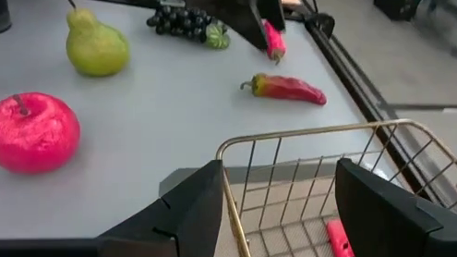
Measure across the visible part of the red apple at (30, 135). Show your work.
Real span: about 7.9 cm
Opposite edges: (30, 92), (30, 173)
Span in pixels = 173 - 92 = 81 px
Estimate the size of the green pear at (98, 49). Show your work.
Real span: about 7.5 cm
Opposite edges: (98, 20), (98, 76)
Span in pixels = 76 - 20 = 56 px
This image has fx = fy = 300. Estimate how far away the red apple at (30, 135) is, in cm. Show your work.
Distance from the camera = focal length * real span / span in pixels = 300 * 7.9 / 81 = 29.3 cm
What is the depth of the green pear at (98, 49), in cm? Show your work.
Distance from the camera = focal length * real span / span in pixels = 300 * 7.5 / 56 = 40.2 cm
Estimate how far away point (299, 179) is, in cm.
38.0
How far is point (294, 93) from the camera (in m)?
0.479
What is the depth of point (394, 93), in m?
2.217
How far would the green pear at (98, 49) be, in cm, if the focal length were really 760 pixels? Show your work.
Distance from the camera = focal length * real span / span in pixels = 760 * 7.5 / 56 = 101.8 cm
